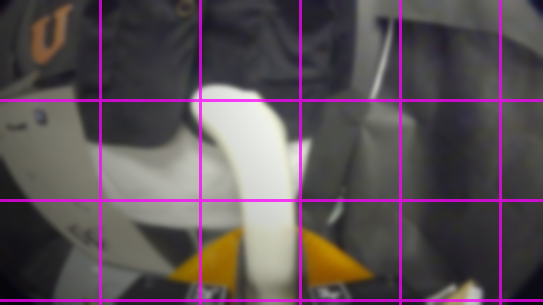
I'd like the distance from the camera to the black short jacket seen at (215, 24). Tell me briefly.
Around 19.4 centimetres.
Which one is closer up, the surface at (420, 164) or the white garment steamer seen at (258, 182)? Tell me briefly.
The white garment steamer seen at (258, 182).
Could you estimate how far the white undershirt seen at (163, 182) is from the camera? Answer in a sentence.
That's 28.8 centimetres.
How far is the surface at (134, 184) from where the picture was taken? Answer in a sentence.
The surface at (134, 184) sits about 27.9 centimetres away.
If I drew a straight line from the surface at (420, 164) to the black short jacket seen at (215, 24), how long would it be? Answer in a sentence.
They're about 73.7 centimetres apart.
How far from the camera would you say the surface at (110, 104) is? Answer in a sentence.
It's roughly 20.9 centimetres from the lens.
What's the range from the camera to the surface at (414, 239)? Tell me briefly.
About 60.5 centimetres from the camera.
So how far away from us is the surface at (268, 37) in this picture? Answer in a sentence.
The camera is 20.7 centimetres from the surface at (268, 37).
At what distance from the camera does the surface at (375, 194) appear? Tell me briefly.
Somewhere near 80.5 centimetres.
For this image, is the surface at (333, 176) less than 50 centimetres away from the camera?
no
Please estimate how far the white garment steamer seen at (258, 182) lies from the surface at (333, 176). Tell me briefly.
Around 92.9 centimetres, point to point.
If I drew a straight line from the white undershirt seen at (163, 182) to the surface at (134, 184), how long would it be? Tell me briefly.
5.3 centimetres
